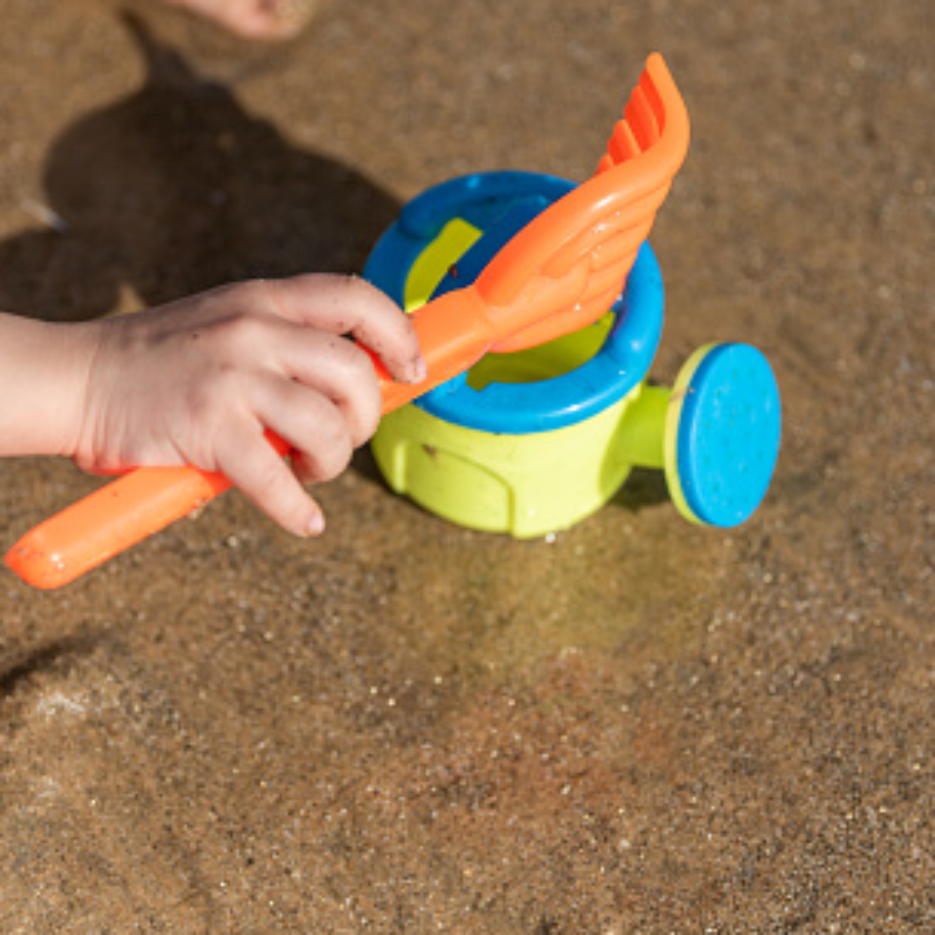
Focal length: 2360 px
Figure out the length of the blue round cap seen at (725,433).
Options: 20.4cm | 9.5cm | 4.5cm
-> 4.5cm
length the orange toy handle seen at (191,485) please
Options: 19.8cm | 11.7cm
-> 11.7cm
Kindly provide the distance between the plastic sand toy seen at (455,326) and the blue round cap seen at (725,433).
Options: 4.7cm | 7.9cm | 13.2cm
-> 7.9cm
